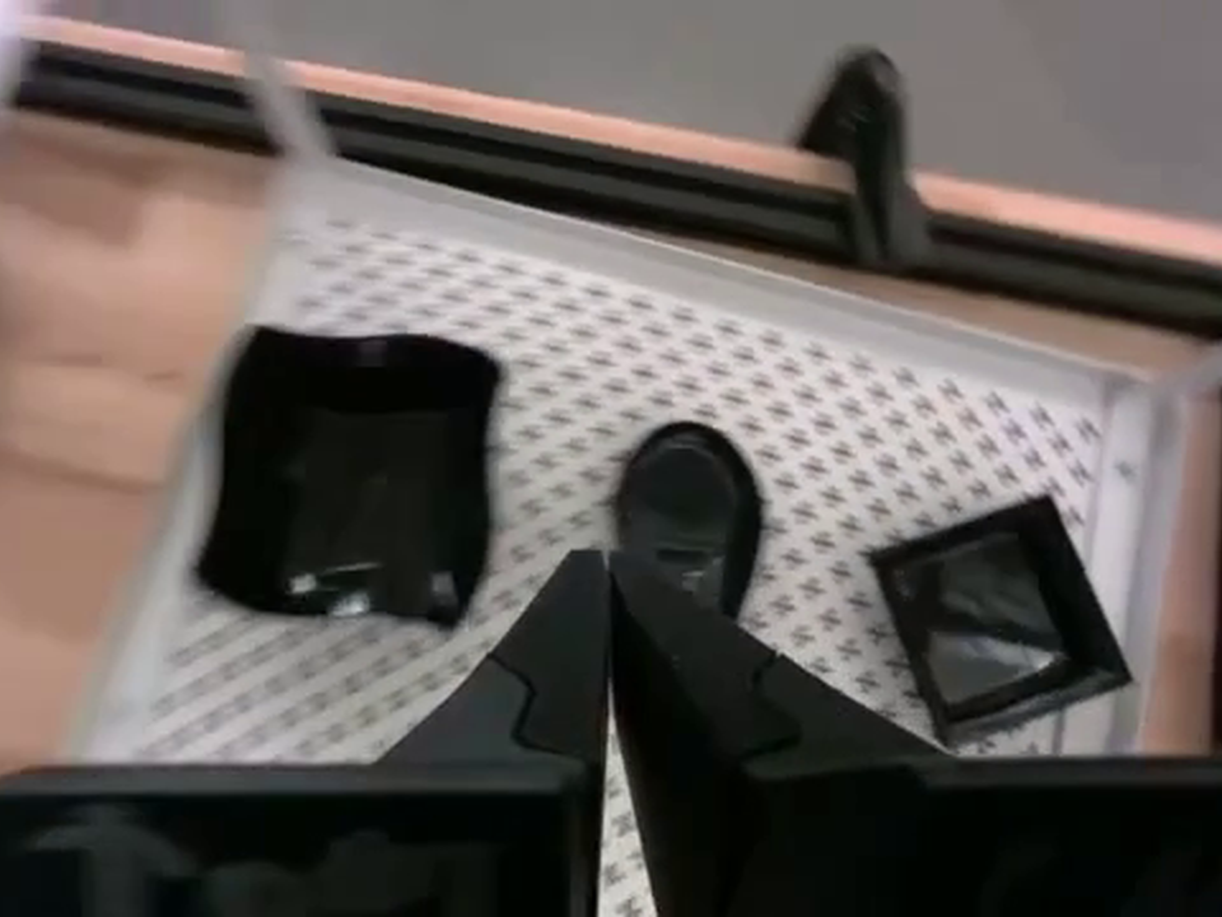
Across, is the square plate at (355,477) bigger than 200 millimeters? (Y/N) N
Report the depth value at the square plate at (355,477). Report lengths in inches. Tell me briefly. The square plate at (355,477) sits 11.0 inches from the camera.
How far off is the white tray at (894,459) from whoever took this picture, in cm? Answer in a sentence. In camera coordinates, the white tray at (894,459) has a depth of 28.3 centimeters.
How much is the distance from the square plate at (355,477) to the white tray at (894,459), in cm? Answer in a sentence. The segment joining the square plate at (355,477) and the white tray at (894,459) has a length of 18.3 centimeters.
